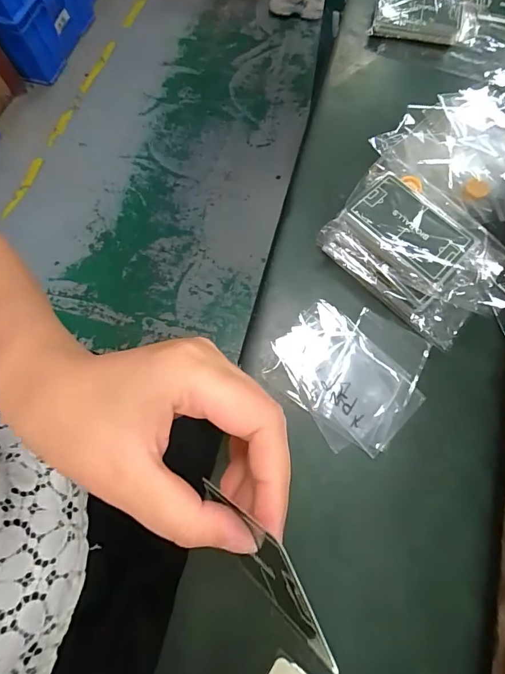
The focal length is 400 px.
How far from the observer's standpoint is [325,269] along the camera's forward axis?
31.8 cm

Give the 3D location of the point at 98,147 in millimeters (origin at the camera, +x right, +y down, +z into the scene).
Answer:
(-498, -627, 1266)

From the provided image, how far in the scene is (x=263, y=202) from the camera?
3.861 feet

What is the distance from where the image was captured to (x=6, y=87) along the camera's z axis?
4.119 feet

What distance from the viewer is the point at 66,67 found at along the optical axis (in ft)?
4.28

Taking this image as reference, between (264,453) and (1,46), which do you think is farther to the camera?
(1,46)

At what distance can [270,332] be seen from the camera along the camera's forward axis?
11.97 inches

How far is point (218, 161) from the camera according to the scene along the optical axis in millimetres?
1265

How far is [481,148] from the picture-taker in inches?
13.18

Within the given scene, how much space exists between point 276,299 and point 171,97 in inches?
52.43

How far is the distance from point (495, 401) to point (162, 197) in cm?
111.7

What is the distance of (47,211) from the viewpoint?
1204mm

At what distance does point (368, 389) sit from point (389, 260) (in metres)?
0.09

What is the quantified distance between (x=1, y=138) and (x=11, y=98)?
16.5 cm

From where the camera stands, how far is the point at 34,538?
0.35 metres

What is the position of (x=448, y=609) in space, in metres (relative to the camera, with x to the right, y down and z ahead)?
(0.119, 0.158, 0.261)

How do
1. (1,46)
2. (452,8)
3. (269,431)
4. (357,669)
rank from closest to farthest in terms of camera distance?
1. (269,431)
2. (357,669)
3. (452,8)
4. (1,46)

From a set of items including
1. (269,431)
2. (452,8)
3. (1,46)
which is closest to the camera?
(269,431)

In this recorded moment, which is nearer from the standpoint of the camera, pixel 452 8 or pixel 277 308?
pixel 277 308

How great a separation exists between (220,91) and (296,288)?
1.34m

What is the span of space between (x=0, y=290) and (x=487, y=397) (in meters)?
0.33

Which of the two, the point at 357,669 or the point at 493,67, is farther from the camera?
the point at 493,67

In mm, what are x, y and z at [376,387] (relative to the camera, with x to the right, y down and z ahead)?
(91, 33, 294)
